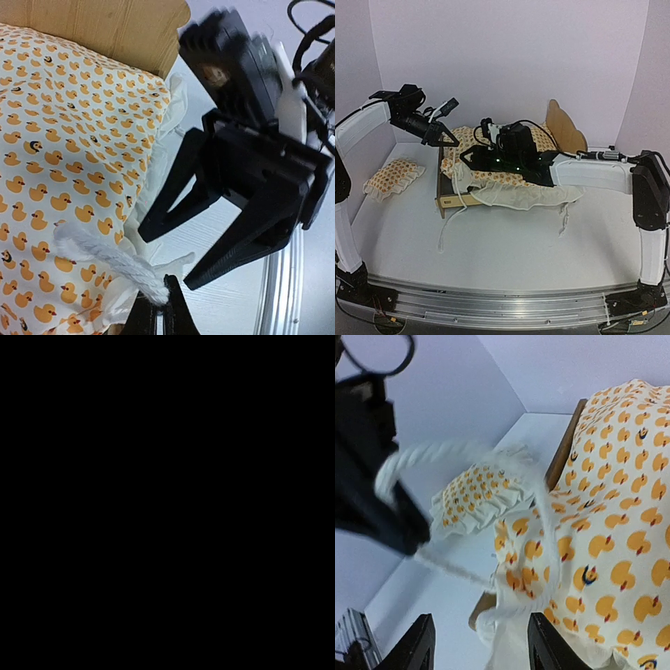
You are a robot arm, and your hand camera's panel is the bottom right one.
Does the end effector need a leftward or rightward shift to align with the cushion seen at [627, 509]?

Right

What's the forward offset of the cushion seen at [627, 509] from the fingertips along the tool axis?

6.4 cm

